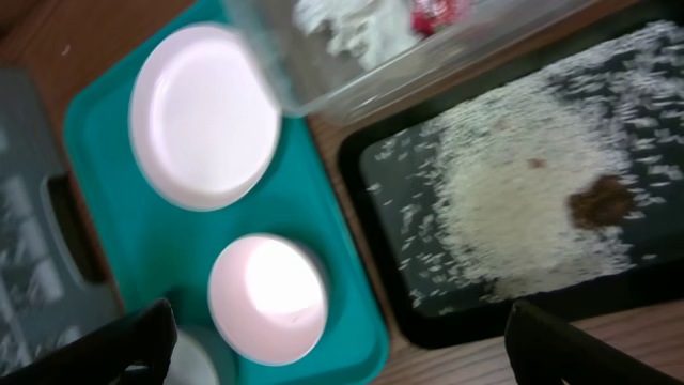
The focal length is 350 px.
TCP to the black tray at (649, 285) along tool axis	5.2 in
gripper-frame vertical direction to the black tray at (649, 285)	down
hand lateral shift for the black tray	right: 9.0 in
